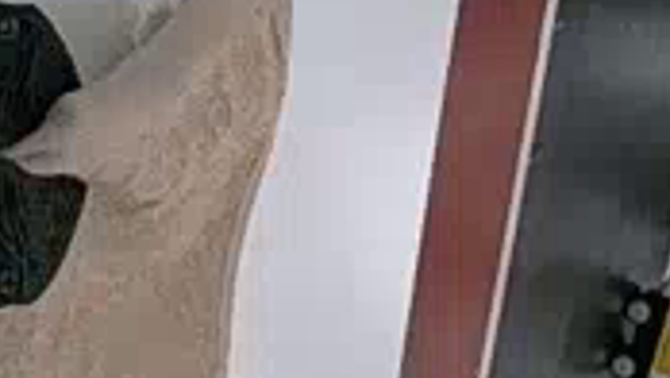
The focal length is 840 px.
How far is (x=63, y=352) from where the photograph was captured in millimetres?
297

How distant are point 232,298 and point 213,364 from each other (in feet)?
0.093

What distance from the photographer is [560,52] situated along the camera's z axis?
3.142 meters

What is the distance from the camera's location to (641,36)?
402.9 centimetres

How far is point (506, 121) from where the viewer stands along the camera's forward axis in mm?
2890

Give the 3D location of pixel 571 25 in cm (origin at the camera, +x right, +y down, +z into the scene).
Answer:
(91.4, -63.2, 316.0)

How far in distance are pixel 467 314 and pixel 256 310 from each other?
9.121ft

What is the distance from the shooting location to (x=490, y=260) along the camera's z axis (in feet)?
10.303

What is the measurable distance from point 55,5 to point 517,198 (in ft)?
9.865

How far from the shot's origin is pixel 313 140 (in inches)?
15.71

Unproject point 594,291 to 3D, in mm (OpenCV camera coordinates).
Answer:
(1448, 567, 4612)

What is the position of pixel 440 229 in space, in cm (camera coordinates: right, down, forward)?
(34.4, 12.9, 269.8)

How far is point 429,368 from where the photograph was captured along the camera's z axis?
293.8cm

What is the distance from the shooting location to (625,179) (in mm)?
4560

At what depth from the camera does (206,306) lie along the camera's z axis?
0.344 metres
